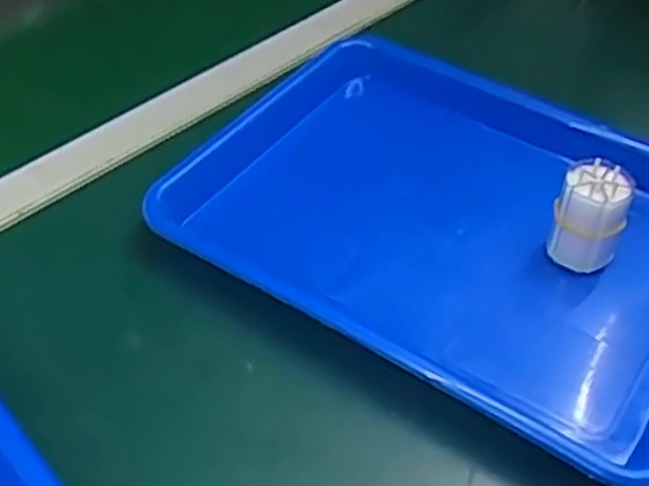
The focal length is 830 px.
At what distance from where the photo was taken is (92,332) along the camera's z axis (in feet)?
1.59

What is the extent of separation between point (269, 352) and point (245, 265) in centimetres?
5.0

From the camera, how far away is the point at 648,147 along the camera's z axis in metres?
0.55

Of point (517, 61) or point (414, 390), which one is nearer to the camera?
point (414, 390)

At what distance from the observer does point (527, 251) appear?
0.51m

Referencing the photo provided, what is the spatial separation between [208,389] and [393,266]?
0.14 metres

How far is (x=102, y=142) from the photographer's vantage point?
575 mm

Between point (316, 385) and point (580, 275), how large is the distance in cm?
17.8

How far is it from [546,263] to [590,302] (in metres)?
0.04

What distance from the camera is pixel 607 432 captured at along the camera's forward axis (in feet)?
1.40

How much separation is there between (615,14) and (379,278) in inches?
14.04

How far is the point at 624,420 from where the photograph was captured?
0.43 m

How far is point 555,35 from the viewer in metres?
0.79

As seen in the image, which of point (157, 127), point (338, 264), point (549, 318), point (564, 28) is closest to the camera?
point (549, 318)

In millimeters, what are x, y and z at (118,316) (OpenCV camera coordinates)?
(-119, 43, 483)

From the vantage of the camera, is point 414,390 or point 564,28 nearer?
point 414,390

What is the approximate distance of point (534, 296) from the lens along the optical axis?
0.49m

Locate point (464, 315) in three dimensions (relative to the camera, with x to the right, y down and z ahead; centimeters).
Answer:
(8.5, 4.4, 50.2)

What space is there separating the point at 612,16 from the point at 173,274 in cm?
45.9

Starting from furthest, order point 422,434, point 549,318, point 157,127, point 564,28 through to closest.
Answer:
point 564,28 > point 157,127 > point 549,318 > point 422,434

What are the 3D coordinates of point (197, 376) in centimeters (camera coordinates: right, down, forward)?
(-6.9, 7.3, 45.4)

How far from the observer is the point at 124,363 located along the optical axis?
0.47 meters

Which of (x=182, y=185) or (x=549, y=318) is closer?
(x=549, y=318)
